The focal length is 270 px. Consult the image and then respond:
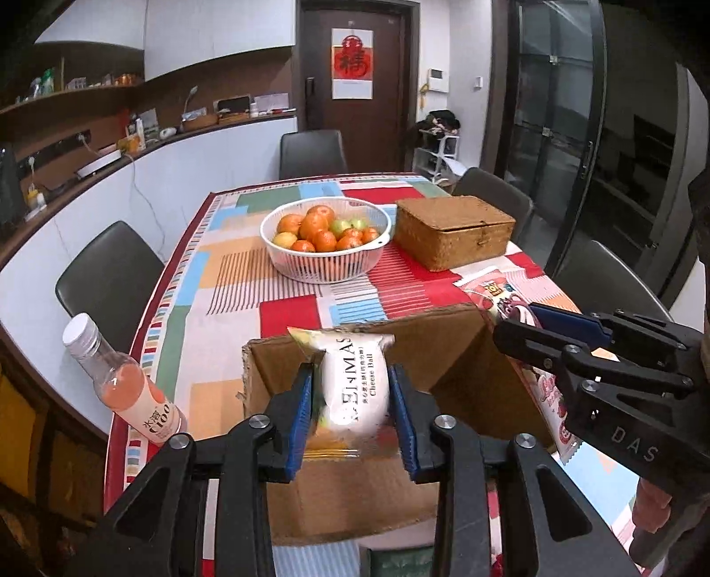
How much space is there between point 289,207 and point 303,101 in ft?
5.734

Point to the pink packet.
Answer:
[550, 400]

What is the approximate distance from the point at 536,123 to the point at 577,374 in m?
1.846

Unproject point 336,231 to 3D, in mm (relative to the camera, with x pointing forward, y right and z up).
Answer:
(523, -31, 138)

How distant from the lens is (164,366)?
341mm

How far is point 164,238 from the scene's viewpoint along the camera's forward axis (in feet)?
4.412

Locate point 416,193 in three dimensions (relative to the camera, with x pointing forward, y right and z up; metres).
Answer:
(0.879, 0.223, 0.378)

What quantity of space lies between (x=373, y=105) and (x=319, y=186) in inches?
63.26

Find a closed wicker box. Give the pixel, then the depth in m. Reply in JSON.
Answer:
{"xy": [453, 231], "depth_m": 0.475}

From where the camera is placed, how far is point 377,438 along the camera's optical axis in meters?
0.102

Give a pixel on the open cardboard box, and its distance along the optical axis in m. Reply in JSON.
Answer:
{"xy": [448, 351], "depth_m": 0.261}

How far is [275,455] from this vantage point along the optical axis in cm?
6.8

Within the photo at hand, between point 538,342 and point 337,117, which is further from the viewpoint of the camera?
point 337,117

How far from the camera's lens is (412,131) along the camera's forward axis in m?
1.933

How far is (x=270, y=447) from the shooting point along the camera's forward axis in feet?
0.234

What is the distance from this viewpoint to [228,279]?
50.5cm

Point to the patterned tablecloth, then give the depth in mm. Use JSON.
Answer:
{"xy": [231, 284], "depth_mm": 492}

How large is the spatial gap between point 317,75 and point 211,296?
2.123m

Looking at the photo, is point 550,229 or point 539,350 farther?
point 550,229

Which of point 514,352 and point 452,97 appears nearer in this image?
point 514,352

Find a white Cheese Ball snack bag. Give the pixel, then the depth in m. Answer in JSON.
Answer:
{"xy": [355, 382], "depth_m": 0.103}

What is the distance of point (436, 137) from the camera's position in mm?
1759
